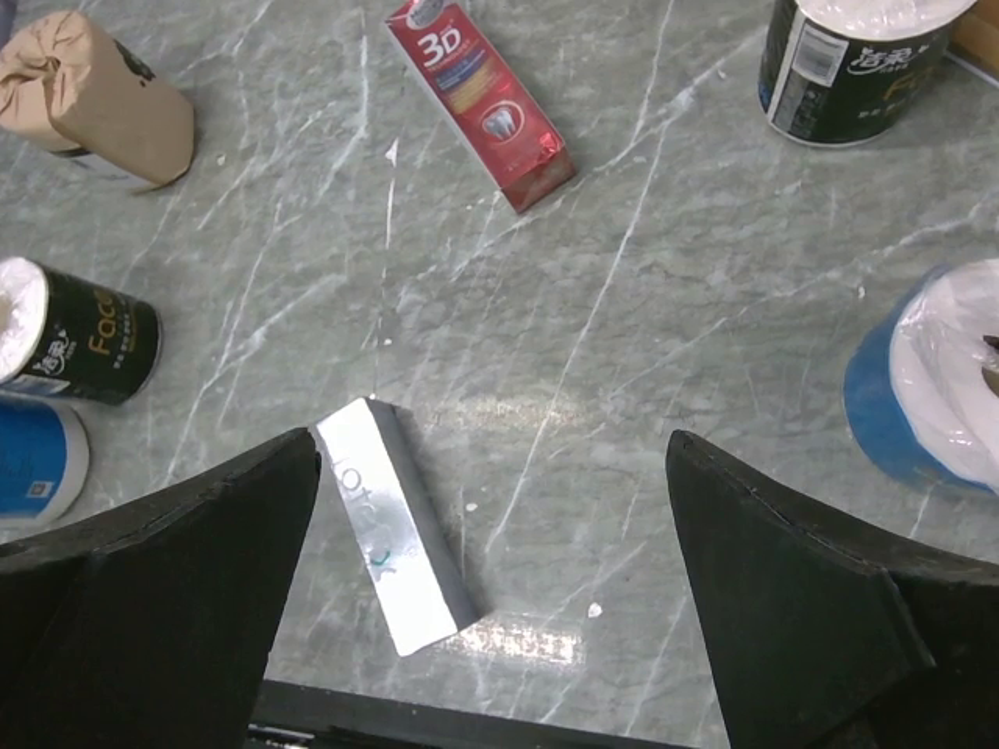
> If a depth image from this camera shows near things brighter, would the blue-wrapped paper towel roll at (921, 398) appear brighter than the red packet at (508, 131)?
Yes.
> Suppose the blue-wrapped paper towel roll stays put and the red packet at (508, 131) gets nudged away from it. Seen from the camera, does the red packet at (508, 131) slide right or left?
Left.
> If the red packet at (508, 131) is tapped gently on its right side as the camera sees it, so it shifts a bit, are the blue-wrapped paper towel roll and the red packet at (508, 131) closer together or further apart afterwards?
Further apart.
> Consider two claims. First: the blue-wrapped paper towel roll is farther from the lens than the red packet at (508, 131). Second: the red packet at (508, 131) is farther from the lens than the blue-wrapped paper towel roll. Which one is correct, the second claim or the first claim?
The second claim.
